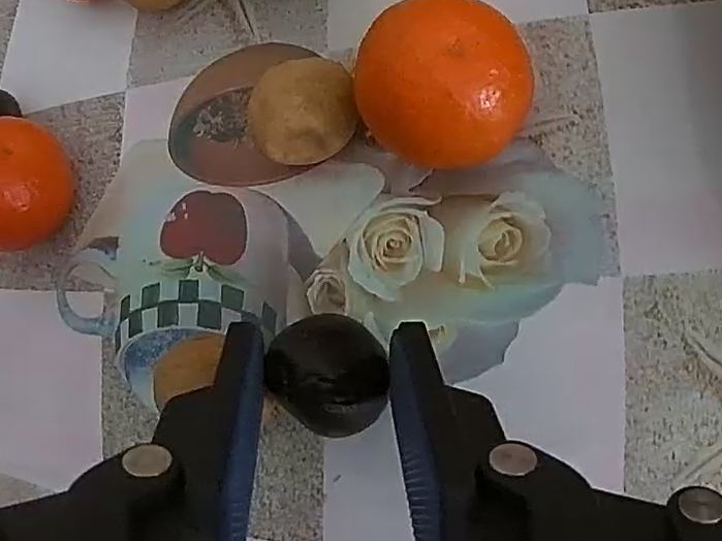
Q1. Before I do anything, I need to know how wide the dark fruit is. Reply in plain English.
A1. To grasp the dark fruit, the gripper must open about 1.0 inches.

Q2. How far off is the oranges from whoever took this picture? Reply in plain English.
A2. The z-distance from the camera to the oranges is 4.6 inches.

